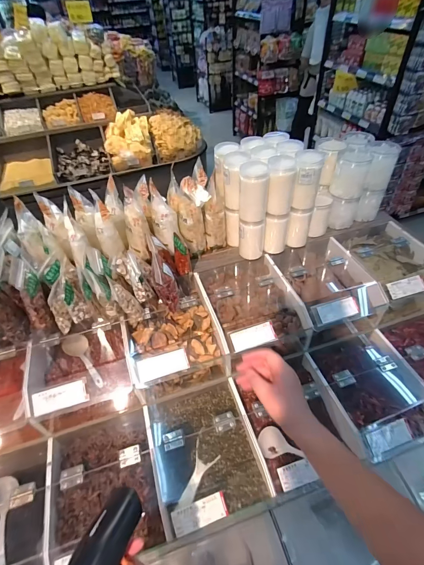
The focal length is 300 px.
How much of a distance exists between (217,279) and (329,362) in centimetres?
34.3

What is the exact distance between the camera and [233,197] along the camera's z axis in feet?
2.387

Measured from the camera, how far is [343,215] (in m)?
0.843

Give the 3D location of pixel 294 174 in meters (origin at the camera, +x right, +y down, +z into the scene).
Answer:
(0.181, -0.237, 0.671)

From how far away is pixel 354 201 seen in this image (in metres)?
0.821

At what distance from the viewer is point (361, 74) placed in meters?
2.050

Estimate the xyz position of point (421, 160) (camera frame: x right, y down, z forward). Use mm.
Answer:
(1440, -835, 2097)

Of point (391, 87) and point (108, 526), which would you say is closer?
point (108, 526)

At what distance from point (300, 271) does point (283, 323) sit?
163 mm

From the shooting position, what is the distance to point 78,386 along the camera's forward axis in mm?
589

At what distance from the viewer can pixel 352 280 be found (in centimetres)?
77.5

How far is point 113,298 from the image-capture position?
609 mm

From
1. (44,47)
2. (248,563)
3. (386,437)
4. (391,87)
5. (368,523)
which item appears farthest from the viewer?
(44,47)

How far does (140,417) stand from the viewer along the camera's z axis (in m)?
0.668

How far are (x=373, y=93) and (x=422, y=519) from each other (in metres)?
2.409

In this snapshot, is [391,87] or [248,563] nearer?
[248,563]

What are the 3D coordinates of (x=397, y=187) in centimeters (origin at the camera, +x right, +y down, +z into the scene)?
(137.7, -70.4, 227.1)

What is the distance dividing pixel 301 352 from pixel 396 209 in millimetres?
2186

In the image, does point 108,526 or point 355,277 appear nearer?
point 108,526

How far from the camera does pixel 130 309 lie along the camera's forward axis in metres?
0.640

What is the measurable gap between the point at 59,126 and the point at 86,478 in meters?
2.494

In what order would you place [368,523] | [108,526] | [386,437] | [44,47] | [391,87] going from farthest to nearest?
1. [44,47]
2. [391,87]
3. [386,437]
4. [368,523]
5. [108,526]

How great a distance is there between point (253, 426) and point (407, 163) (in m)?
2.281
